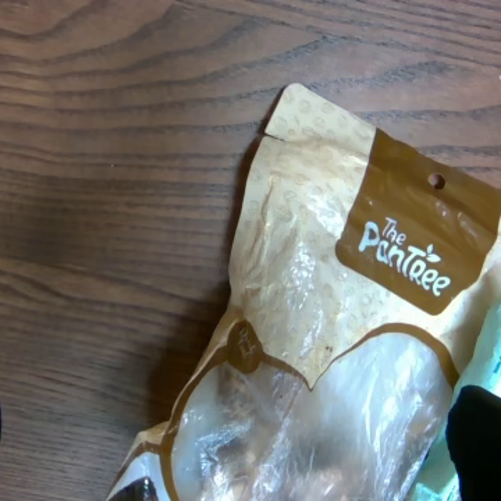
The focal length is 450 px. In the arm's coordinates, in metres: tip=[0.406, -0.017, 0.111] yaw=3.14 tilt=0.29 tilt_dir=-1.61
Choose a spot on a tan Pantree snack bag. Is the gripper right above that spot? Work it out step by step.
Tan Pantree snack bag: at (383, 245)
Going straight down, the gripper lands at: (203, 282)
Error right in the image ≈ 0.073 m
Error up in the image ≈ 0.022 m
Image right, in the arm's axes = (cos(yaw), sin(yaw)) = (cos(3.14), sin(3.14)) = (-1.000, 0.002)
Image up, in the arm's axes = (-sin(yaw), cos(yaw)) = (-0.002, -1.000)
Move = error right · image right + error up · image up = 0.073 · (-1.000, 0.002) + 0.022 · (-0.002, -1.000) = (-0.073, -0.022) m
New position = tip + move = (0.406, -0.017) + (-0.073, -0.022) = (0.333, -0.039) m
Distance to move = √((-0.073)² + (-0.022)²) = 0.076 m
Lined up (within 0.02 m)? 0.076 ≥ 0.02, so no
